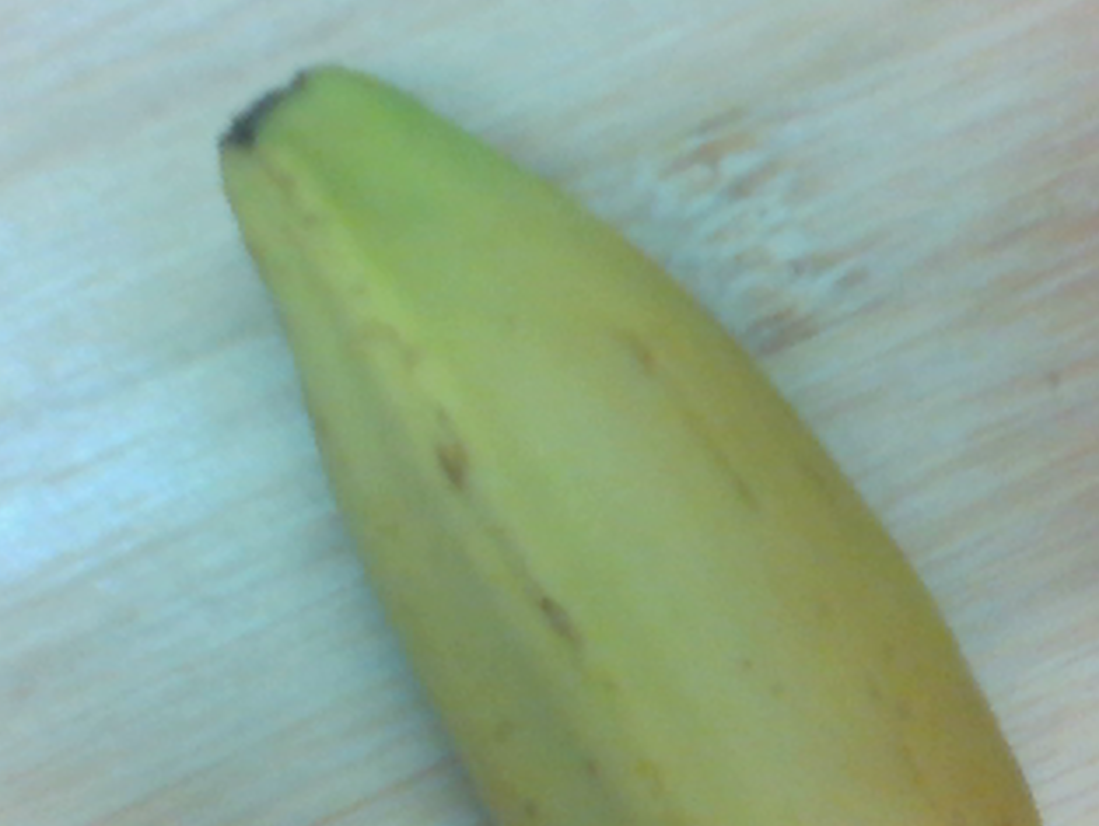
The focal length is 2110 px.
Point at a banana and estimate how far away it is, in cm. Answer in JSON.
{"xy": [726, 729], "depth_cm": 13.0}
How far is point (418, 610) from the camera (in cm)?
14.4
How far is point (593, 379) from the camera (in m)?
0.135
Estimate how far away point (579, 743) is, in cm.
13.5
